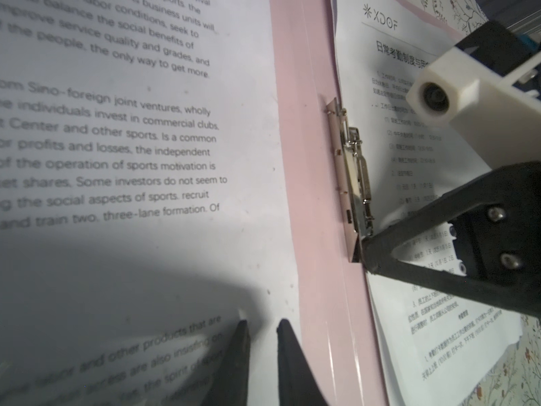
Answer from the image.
Q1. What's the camera depth reading for the pale pink folder at (309, 176)?
A1. 12.9 cm.

Q2. Please give distance of point (460, 349) from the pale pink folder at (309, 176).
A2. 17.6 cm.

Q3. How much farther than point (255, 256) is point (425, 373) from the camera?
A3. 5.3 cm.

